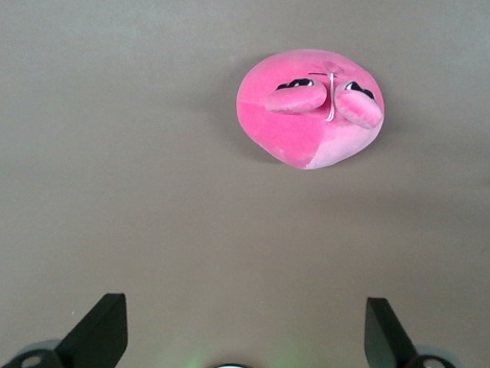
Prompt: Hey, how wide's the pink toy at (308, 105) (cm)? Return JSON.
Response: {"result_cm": 17}

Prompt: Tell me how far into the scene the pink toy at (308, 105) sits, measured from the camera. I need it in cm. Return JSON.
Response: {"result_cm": 40}

